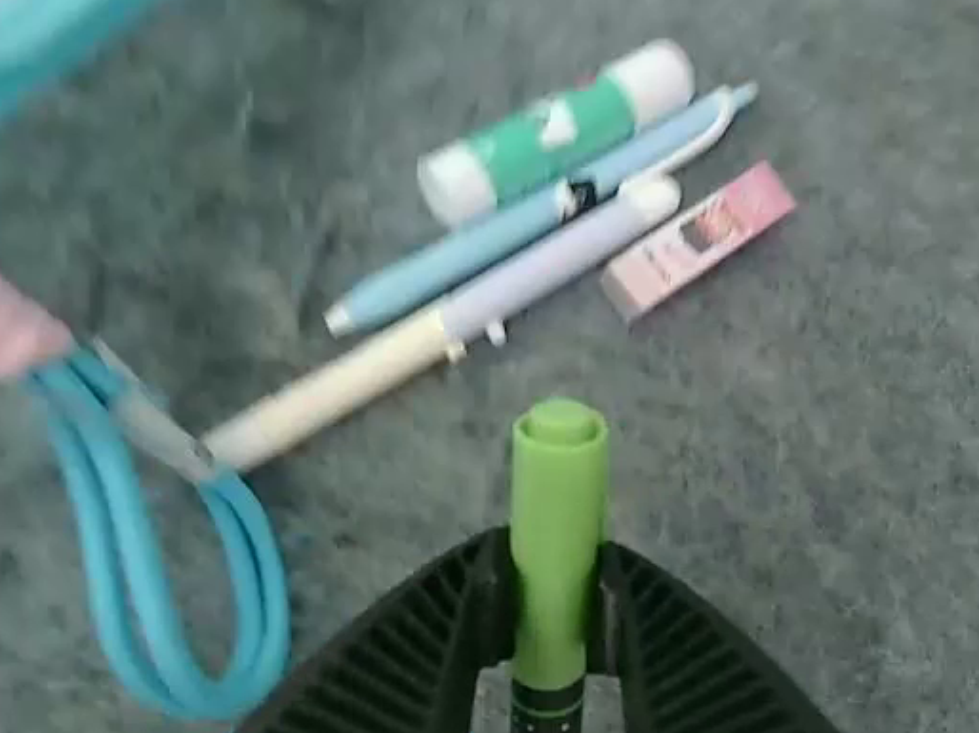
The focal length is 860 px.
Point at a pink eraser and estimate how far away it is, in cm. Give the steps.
Location: (698, 240)
Edge pixels: (680, 216), (714, 267)
Apparent size = √((714 − 680)² + (267 − 216)²) = 61 px
Physical size ≈ 1.7 cm
Distance from the camera = focal length × physical size ÷ apparent size = 860 × 1.7 ÷ 61 = 24.0 cm
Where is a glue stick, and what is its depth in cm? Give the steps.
Location: (555, 126)
Edge pixels: (426, 200), (692, 67)
Apparent size = √((692 − 426)² + (200 − 67)²) = 297 px
Physical size ≈ 8.6 cm
Distance from the camera = focal length × physical size ÷ apparent size = 860 × 8.6 ÷ 297 = 24.9 cm
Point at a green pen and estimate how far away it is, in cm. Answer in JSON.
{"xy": [559, 494], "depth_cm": 12.3}
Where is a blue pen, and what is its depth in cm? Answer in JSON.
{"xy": [539, 208], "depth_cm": 23.0}
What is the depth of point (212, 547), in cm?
20.0
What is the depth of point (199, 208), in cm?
21.2
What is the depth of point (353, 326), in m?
0.215
